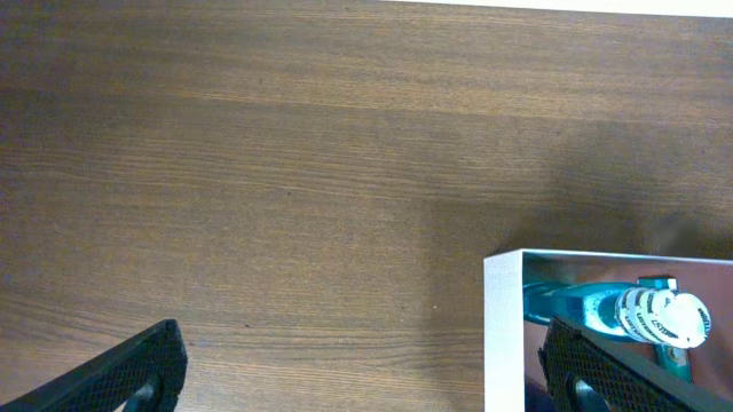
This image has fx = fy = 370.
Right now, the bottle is 21 centimetres from the gripper tips.
